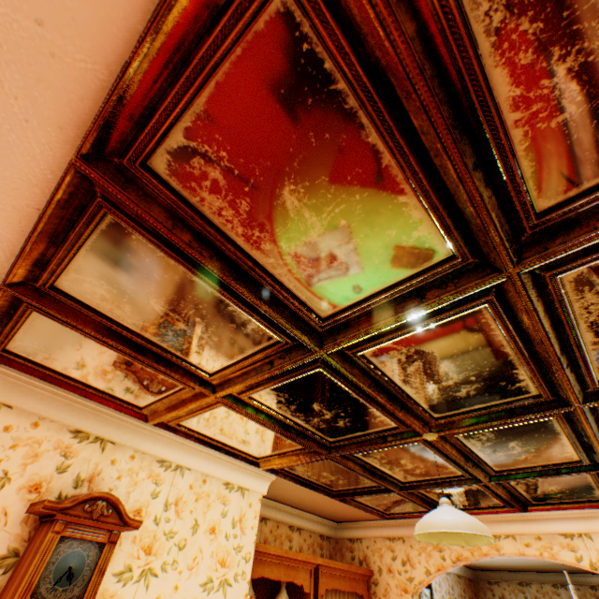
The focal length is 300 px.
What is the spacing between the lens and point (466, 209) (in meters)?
1.07

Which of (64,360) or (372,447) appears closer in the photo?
(64,360)

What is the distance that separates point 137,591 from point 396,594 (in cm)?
408

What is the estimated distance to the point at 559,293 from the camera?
4.36 ft

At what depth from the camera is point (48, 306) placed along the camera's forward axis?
164cm

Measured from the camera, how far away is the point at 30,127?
105 centimetres

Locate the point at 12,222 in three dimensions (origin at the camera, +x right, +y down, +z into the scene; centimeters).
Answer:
(-129, -35, 135)

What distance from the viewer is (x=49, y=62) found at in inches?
36.0

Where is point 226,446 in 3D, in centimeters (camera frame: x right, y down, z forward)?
(-75, 152, 310)

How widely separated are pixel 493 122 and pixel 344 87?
1.50 ft

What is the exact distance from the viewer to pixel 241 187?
3.70 ft

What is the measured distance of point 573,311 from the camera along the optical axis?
4.69 ft

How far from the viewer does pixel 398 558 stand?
4750 millimetres

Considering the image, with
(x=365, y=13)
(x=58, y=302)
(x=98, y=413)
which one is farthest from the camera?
(x=98, y=413)

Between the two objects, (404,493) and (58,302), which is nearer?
(58,302)

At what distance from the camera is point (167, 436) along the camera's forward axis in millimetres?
2939

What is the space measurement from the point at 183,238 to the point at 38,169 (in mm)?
592

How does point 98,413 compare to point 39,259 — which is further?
point 98,413

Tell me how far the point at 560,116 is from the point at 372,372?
1463 millimetres

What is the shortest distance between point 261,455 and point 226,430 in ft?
2.26

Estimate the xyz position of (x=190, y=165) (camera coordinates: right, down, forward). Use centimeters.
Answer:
(-39, -49, 108)

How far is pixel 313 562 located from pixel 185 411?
3156 mm

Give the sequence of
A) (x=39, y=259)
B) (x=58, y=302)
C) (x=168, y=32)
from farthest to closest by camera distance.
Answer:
(x=58, y=302) → (x=39, y=259) → (x=168, y=32)
